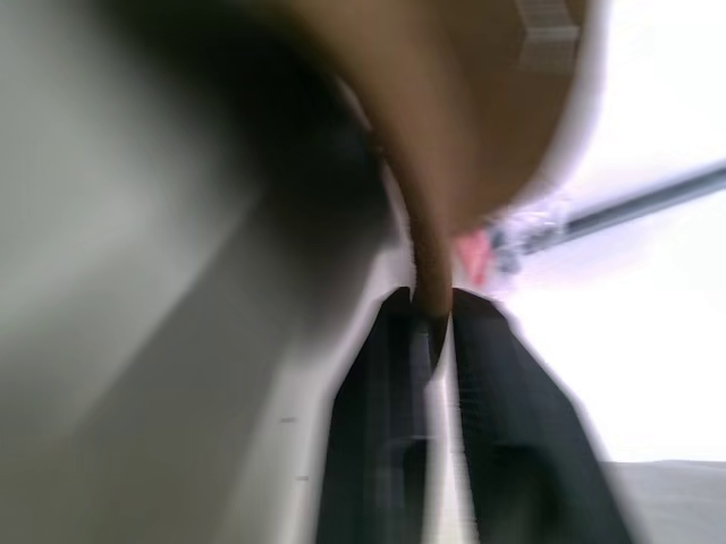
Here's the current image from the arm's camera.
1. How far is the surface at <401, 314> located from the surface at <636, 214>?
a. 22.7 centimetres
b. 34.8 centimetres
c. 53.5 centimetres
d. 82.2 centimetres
d
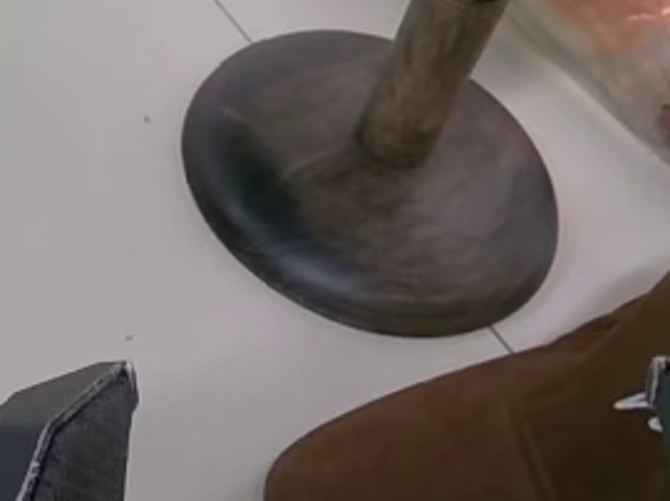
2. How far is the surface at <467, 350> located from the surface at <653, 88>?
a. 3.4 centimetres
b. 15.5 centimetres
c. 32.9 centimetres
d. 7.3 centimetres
b
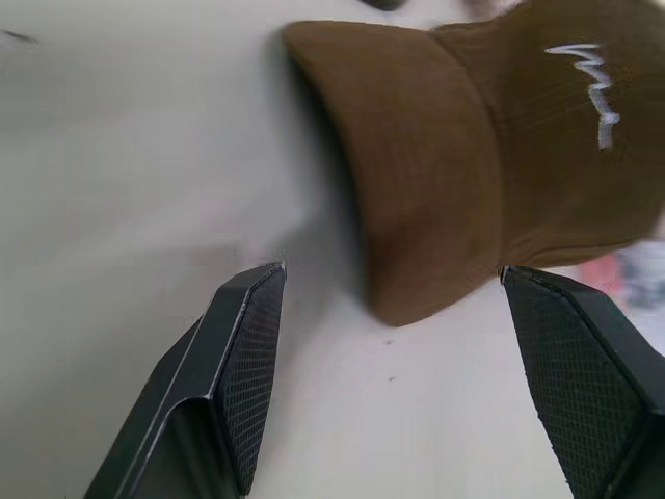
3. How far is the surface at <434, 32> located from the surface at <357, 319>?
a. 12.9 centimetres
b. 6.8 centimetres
a
